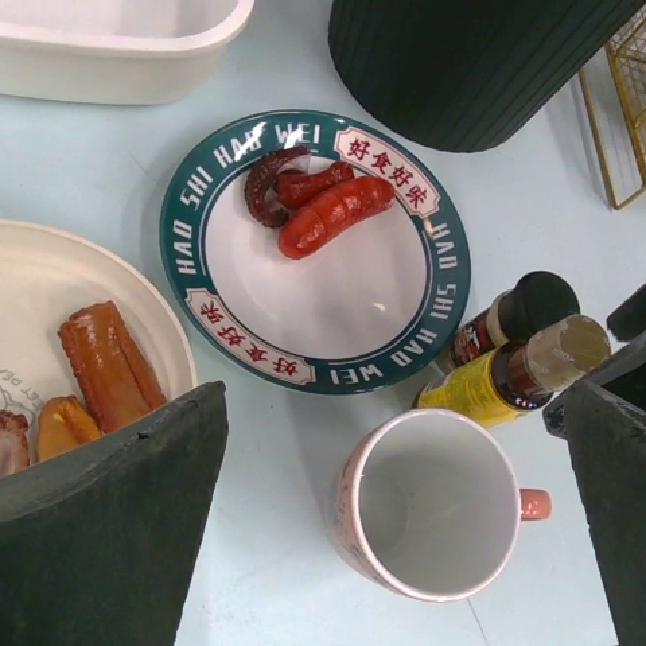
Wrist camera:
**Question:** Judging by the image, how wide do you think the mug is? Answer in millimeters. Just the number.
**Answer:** 83

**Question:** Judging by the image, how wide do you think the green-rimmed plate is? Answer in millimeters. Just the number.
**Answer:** 198

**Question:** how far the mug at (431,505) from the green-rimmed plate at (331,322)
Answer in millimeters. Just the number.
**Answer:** 128

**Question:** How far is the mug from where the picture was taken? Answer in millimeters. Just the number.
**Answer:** 318

